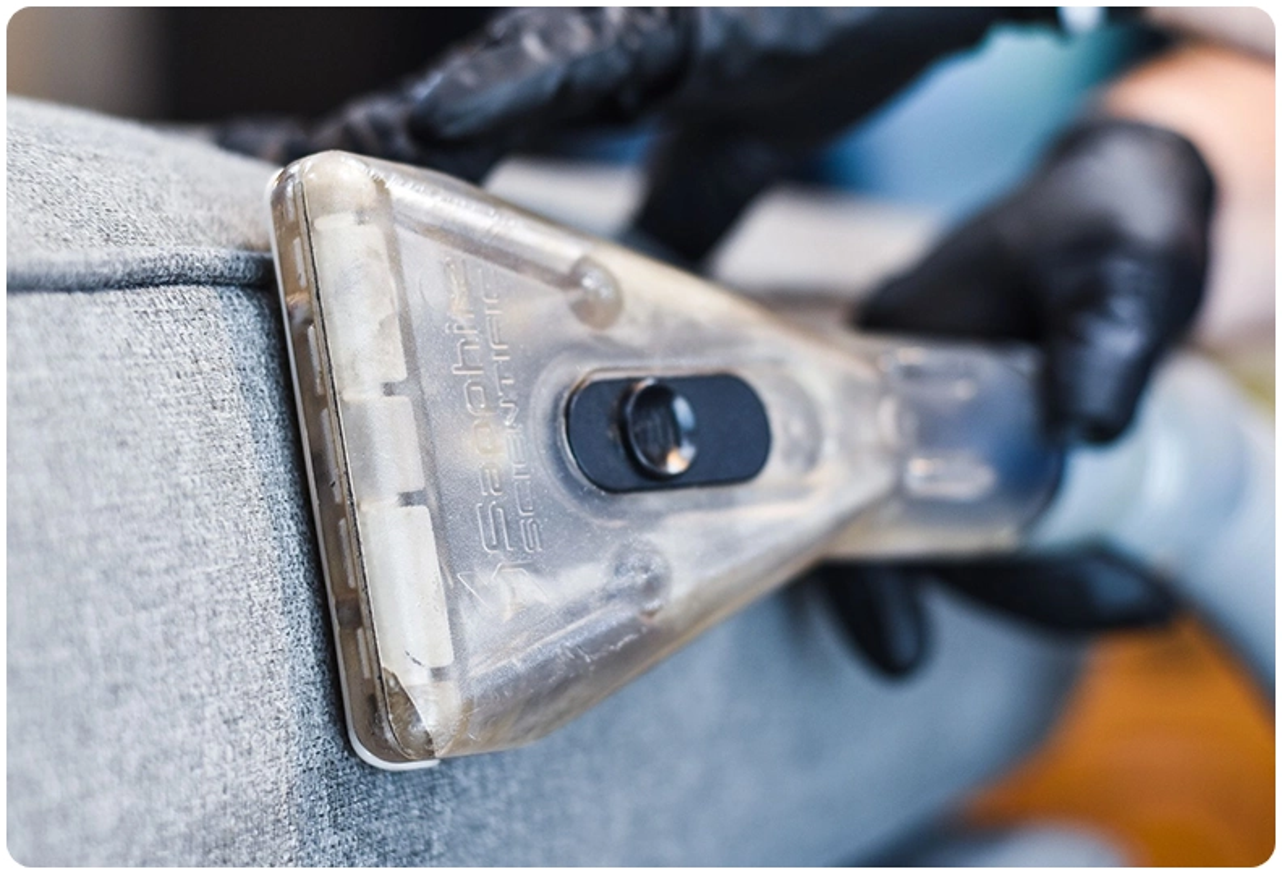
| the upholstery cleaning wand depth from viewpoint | 34.1 centimeters |
